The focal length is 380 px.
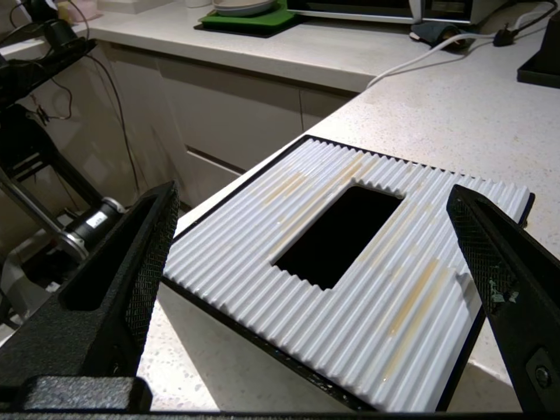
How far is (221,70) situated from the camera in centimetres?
102.0

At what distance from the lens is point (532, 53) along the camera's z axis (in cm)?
68.1

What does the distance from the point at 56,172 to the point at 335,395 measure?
4.072 ft

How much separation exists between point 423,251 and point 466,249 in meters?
0.037

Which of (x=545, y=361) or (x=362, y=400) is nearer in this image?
(x=545, y=361)

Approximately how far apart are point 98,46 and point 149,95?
274 mm

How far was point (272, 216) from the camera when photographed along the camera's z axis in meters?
0.182

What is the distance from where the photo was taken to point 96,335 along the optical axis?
0.068 m

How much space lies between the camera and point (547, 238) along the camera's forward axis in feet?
1.154

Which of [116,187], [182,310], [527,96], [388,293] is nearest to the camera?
[388,293]

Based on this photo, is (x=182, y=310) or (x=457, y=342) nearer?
(x=457, y=342)

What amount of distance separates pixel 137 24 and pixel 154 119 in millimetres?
327

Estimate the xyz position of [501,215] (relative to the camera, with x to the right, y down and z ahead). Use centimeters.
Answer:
(6.2, 0.2, 10.5)

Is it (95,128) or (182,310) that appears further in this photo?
(95,128)

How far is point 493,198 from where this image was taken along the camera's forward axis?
0.173 m

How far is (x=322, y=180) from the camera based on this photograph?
202 mm

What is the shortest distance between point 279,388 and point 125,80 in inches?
59.90

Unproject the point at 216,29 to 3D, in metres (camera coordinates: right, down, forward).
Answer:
(-0.179, -0.510, 1.085)

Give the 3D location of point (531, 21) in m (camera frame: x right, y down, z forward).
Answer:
(0.523, -0.392, 0.789)

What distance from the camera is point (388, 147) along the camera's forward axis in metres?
0.502

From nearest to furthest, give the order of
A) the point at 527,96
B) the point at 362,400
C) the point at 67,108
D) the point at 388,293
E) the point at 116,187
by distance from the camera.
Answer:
the point at 362,400 < the point at 388,293 < the point at 527,96 < the point at 67,108 < the point at 116,187

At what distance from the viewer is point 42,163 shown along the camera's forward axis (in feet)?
3.626
